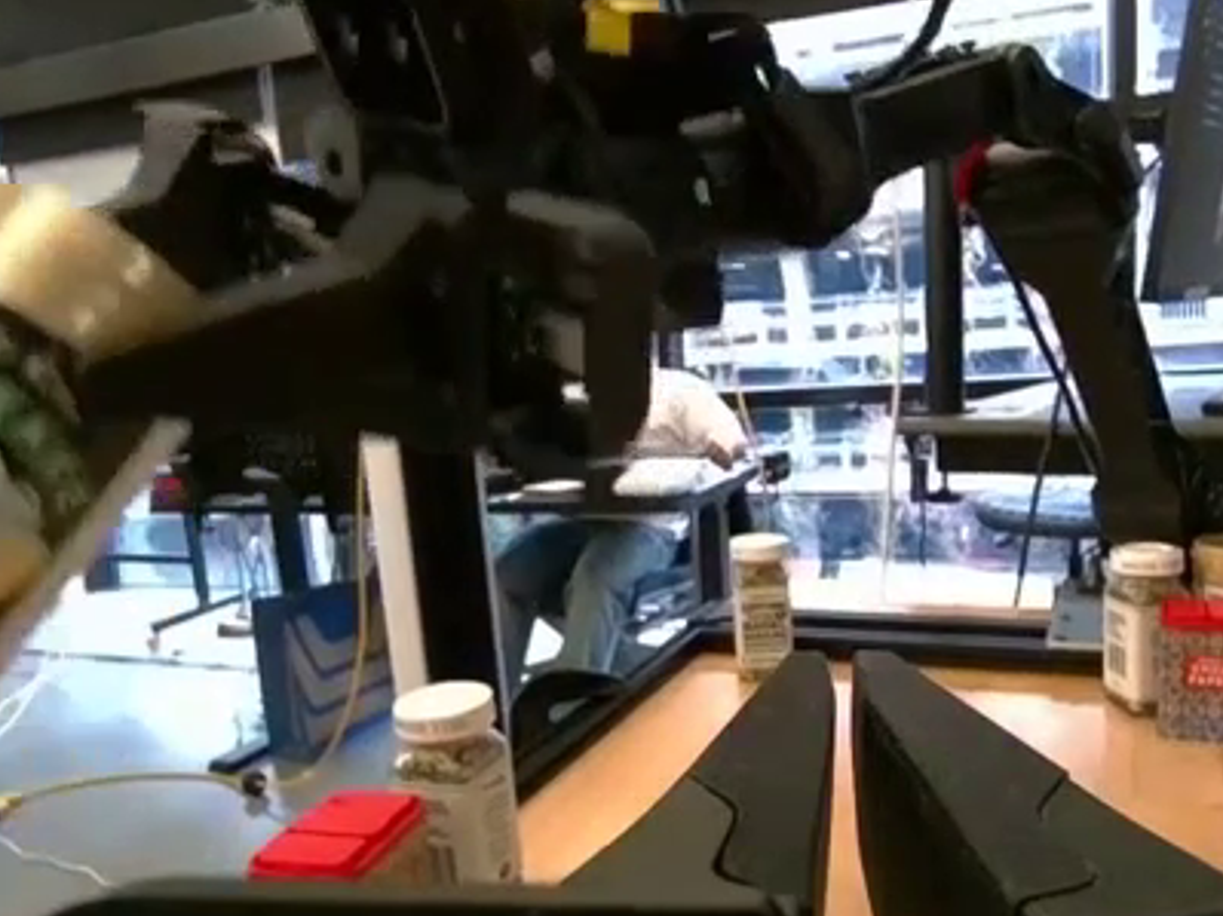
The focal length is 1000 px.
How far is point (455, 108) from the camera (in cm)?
24.1
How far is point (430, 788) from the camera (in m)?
0.447
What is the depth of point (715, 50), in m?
0.318
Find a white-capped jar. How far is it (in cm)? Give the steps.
Location: (1147, 562)
Edge pixels: (1132, 712), (1148, 544)
Size in pixels = sqrt((1148 - 1132)**2 + (712 - 544)**2) = 169 px
True size ~ 11.1 cm
Depth = focal length * true size / size in pixels = 1000 * 11.1 / 169 = 65.7 cm
